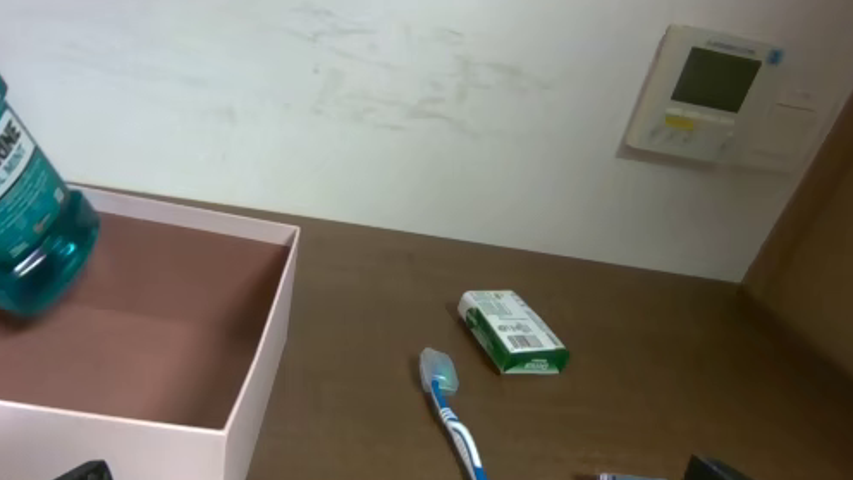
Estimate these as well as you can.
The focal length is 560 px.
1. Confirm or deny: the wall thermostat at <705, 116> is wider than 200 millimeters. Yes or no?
No
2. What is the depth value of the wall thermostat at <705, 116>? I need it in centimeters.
Roughly 59.6 centimeters
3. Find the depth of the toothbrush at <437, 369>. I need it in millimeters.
Roughly 396 millimeters
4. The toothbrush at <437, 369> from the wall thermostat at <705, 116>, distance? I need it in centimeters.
Roughly 44.0 centimeters
